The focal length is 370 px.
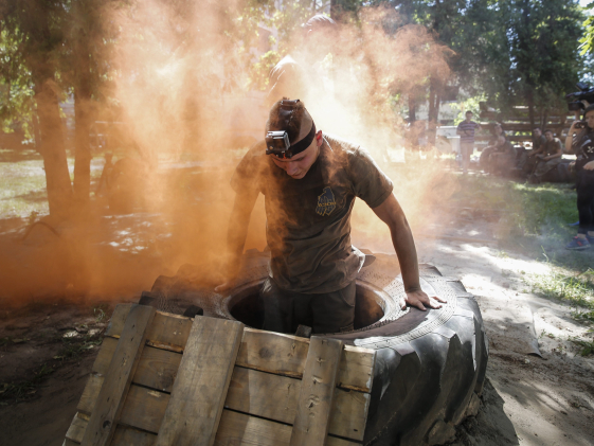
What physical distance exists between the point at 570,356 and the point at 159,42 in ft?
22.8

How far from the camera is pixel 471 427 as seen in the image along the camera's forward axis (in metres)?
2.20

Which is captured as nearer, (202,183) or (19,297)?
(19,297)

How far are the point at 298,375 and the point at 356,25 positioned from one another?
9.35 m

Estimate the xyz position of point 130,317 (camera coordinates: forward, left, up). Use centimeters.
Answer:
(169, 76, -43)

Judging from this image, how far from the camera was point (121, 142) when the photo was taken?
52.6 ft

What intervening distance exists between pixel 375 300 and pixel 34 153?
21799 millimetres

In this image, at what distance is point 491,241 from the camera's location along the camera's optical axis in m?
6.18

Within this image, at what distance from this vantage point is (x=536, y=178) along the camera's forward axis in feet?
40.4

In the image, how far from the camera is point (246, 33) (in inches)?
320

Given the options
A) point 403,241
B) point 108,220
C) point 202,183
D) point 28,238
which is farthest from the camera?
point 202,183

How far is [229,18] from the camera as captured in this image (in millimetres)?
7297

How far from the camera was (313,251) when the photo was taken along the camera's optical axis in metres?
2.42

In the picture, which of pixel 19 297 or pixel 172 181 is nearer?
pixel 19 297

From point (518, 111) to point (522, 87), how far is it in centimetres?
196

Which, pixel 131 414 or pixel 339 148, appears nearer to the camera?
pixel 131 414

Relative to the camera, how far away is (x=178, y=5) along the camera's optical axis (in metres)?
6.05

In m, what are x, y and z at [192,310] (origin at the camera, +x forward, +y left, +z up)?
(1.90, 0.54, -0.45)

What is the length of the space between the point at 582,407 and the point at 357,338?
5.57ft

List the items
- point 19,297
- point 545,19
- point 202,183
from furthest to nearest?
point 545,19
point 202,183
point 19,297

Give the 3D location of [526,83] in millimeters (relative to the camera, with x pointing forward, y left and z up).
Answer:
(15588, -9444, 5749)

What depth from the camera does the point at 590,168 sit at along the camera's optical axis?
18.0ft

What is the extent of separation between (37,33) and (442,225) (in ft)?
23.6
